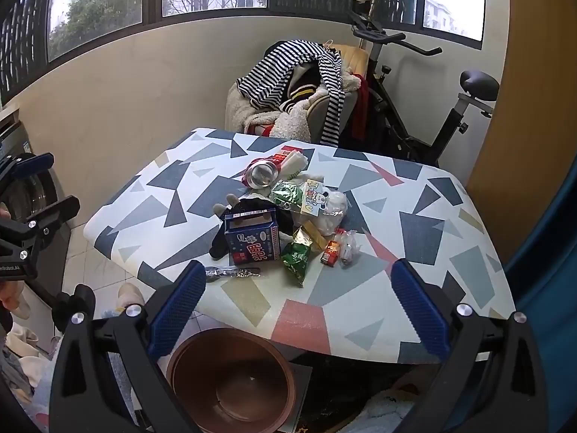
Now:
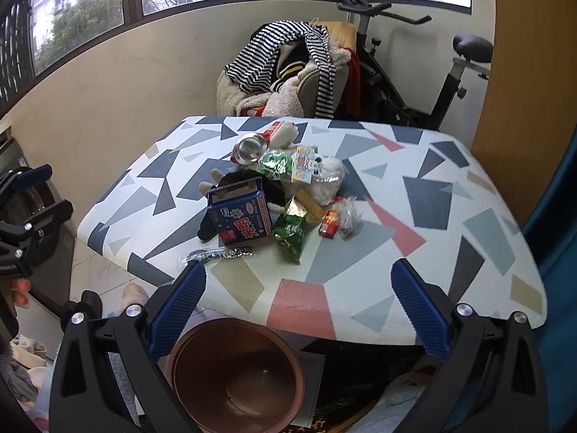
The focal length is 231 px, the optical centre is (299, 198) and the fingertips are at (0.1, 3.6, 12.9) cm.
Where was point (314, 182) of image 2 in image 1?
[320, 215]
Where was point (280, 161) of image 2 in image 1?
[291, 193]
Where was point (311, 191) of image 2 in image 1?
[317, 222]
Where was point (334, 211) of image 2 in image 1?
[335, 242]
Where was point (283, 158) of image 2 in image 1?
[294, 190]
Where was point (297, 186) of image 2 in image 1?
[305, 217]
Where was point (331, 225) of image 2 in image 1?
[332, 254]
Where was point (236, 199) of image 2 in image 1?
[251, 227]
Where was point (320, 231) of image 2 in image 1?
[322, 259]
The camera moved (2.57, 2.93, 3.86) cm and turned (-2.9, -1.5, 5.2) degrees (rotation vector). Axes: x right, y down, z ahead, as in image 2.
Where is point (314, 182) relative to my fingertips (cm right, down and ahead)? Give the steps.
Same point in image 1: (320, 215)
Lens distortion: small
Corrected for the turn = (320, 215) rotated by (2.9, 1.5, -5.2) degrees = (327, 201)
Shift in y = 201 - 182 = 19 px
Pixels from centre = 201 - 198 = 3 px
Depth = (focal length * move down - pixels from centre * move ahead) / shift = (231 * 2.93 - 3 * 3.86) / 19 = (676.83 - 11.58) / 19 = 665.25 / 19 = 35.0 cm
Right of the camera = (x - centre x) * depth / focal length = (314 - 299) * 35.0 / 231 = 2.3 cm
Down from the camera = (y - centre y) * depth / focal length = (182 - 198) * 35.0 / 231 = -2.4 cm
From the fingertips = (right, down, depth) - fingertips = (2.3, -2.4, 35.0) - (0.1, 3.6, 12.9) = (2.2, -6.0, 22.1) cm
Would closing now pinch that exact spot? no
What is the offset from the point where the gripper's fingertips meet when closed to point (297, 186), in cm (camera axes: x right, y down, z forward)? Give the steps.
Same point in image 1: (305, 217)
Lens distortion: small
Corrected for the turn = (305, 217) rotated by (2.9, 1.5, -5.2) degrees = (312, 204)
Shift in y = 204 - 186 = 18 px
Pixels from centre = 204 - 198 = 6 px
Depth = (focal length * move down - pixels from centre * move ahead) / shift = (231 * 2.93 - 6 * 3.86) / 18 = (676.83 - 23.16) / 18 = 653.67 / 18 = 36.3 cm
Right of the camera = (x - centre x) * depth / focal length = (297 - 299) * 36.3 / 231 = -0.3 cm
Down from the camera = (y - centre y) * depth / focal length = (186 - 198) * 36.3 / 231 = -1.9 cm
From the fingertips = (right, down, depth) - fingertips = (-0.3, -1.9, 36.3) - (0.1, 3.6, 12.9) = (-0.4, -5.5, 23.4) cm
Would closing now pinch that exact spot? no
